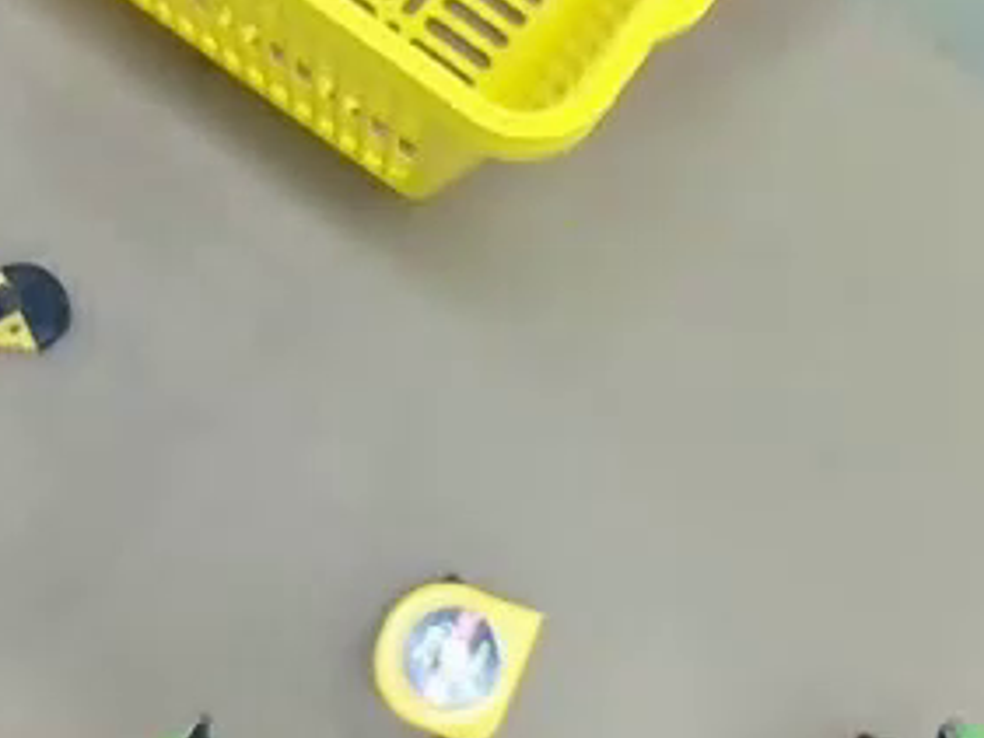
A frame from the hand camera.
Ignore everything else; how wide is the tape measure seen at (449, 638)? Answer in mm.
About 56mm.
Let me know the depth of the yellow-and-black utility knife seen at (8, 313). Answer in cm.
About 47.1cm.
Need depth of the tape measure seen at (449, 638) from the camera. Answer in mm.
About 486mm.
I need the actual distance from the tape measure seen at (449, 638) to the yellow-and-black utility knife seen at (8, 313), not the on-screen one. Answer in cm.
About 21.7cm.
